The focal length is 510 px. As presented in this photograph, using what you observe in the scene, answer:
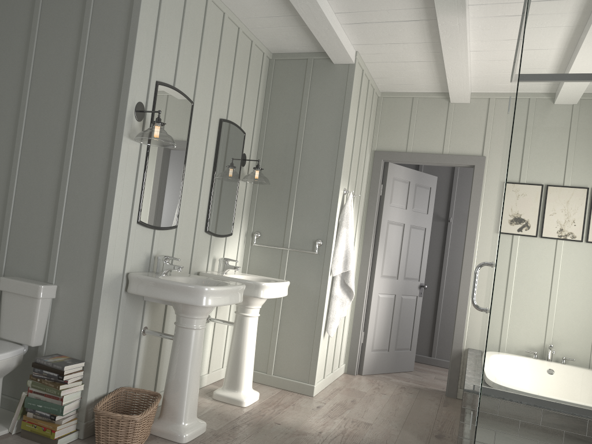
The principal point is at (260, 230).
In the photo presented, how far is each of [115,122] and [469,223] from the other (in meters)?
3.30

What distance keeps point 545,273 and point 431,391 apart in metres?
3.21

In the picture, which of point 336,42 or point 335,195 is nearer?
point 336,42

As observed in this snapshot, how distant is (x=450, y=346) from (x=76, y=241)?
4.57 meters

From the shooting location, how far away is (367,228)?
196 inches

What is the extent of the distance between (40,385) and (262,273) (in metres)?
2.08

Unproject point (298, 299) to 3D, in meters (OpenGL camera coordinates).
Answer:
(0.31, -0.57, -4.16)

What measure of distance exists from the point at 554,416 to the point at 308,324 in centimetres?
239

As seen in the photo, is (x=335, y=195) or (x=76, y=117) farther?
(x=335, y=195)

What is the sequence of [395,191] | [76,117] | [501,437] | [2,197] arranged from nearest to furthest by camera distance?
[501,437] < [76,117] < [2,197] < [395,191]

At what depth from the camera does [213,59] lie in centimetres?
355

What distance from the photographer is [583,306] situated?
5.94 feet

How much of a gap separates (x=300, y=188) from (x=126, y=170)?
1762 mm

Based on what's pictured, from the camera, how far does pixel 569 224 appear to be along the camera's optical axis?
1.84m

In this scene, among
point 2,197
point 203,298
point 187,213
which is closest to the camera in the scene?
point 203,298

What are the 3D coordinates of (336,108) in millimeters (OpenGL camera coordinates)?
(622, 987, -4148)

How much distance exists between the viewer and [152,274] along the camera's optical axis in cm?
303

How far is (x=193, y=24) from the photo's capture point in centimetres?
327

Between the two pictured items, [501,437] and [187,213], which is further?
[187,213]

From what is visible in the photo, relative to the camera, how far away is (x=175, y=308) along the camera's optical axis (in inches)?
116

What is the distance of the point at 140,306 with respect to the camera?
3.09 metres

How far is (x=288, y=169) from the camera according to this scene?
428 cm

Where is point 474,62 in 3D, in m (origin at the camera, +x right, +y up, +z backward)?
(1.69, 1.32, -4.01)
